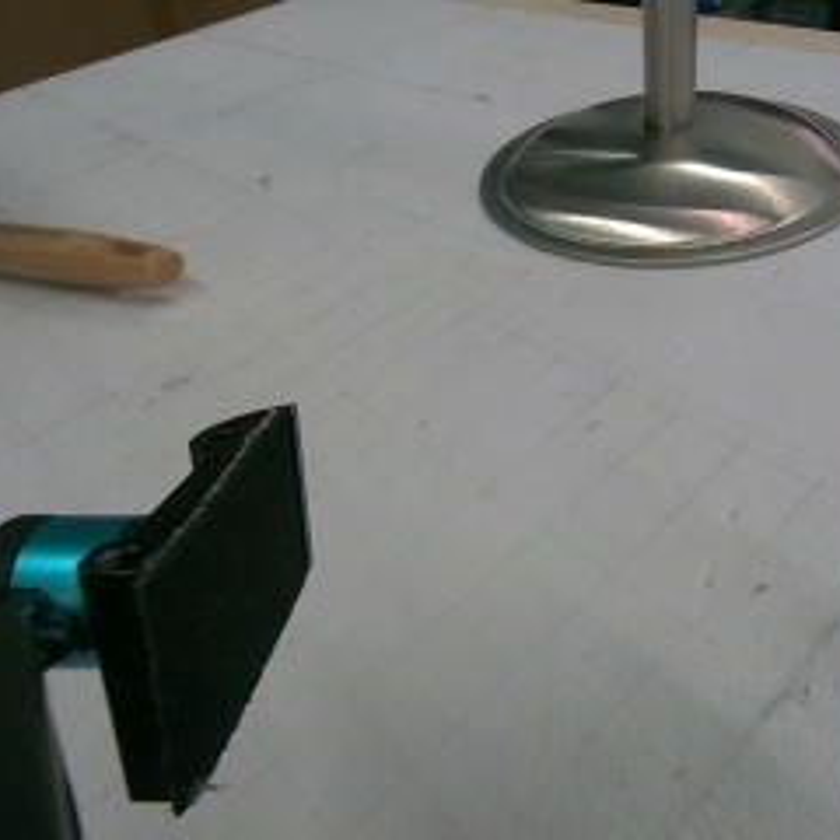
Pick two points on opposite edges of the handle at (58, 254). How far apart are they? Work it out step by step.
True size ≈ 2.0 cm
Opposite edges: (55, 285), (62, 230)
Size in pixels = √((62 − 55)² + (285 − 230)²) = 55 px
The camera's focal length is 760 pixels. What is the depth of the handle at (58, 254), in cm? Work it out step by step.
Distance from the camera = focal length × true size / size in pixels = 760 × 2.0 / 55 = 27.6 cm
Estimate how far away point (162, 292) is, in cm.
27.4
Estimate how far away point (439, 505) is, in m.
0.180
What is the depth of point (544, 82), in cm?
39.1
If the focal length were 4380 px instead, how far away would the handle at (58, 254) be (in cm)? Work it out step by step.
Distance from the camera = focal length × true size / size in pixels = 4380 × 2.0 / 55 = 159.3 cm
